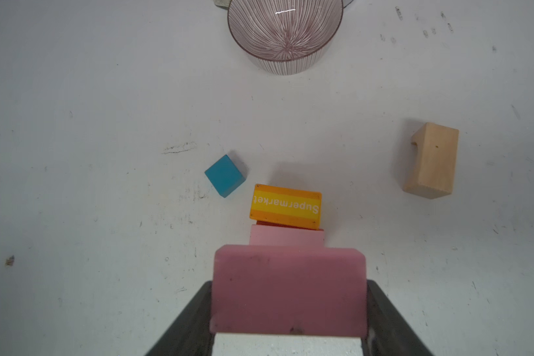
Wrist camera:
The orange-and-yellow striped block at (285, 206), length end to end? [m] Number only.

0.057

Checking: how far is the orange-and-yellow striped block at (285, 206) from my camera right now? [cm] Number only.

18.0

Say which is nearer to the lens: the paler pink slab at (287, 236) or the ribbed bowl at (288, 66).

paler pink slab

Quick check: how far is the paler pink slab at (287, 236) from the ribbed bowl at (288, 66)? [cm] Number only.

14.8

